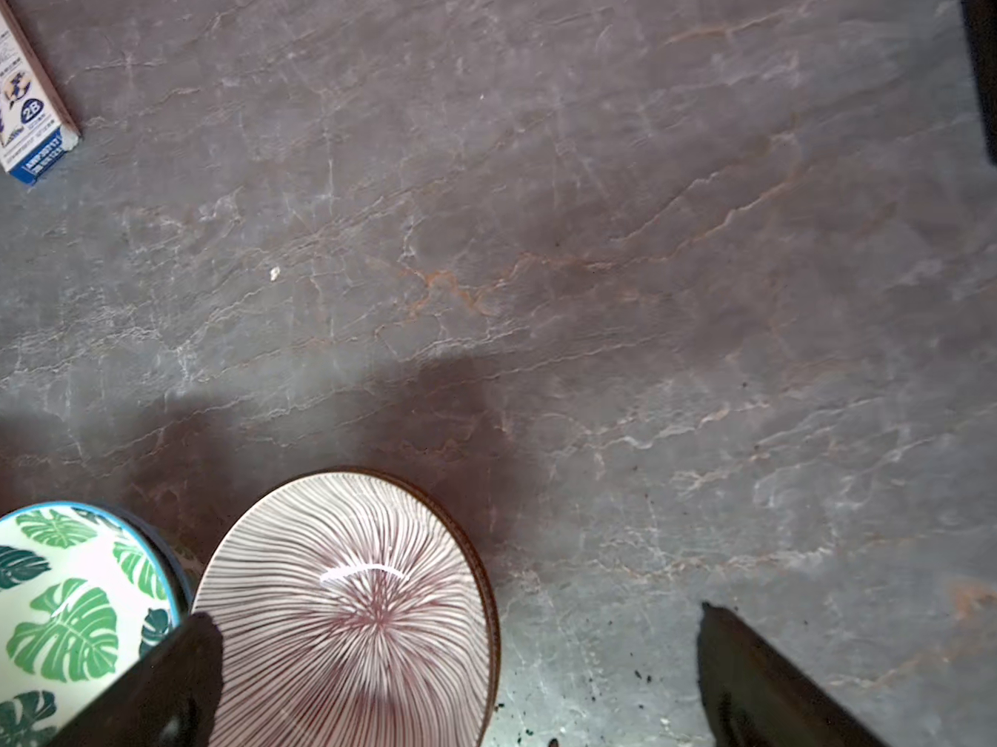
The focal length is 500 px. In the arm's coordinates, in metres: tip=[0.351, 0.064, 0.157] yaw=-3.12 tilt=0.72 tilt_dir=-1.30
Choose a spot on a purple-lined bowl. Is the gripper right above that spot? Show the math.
Purple-lined bowl: at (347, 654)
Spot straight below the gripper: (516, 551)
Offset right in the image: about -0.063 m
Offset up in the image: about -0.033 m
Image right, in the arm's axes = (cos(yaw), sin(yaw)) = (cos(-3.12), sin(-3.12)) = (-1.000, -0.022)
Image up, in the arm's axes = (-sin(yaw), cos(yaw)) = (0.022, -1.000)
Move = offset right * image right + offset up * image up = -0.063 * (-1.000, -0.022) + (-0.033) * (0.022, -1.000) = (0.062, 0.034) m
Goal = tip + move = (0.351, 0.064) + (0.062, 0.034) = (0.413, 0.098) m
Length of the move = sqrt(0.062^2 + 0.034^2) = 0.071 m
Lined up (within 0.02 m)? 0.071 >= 0.02, so no
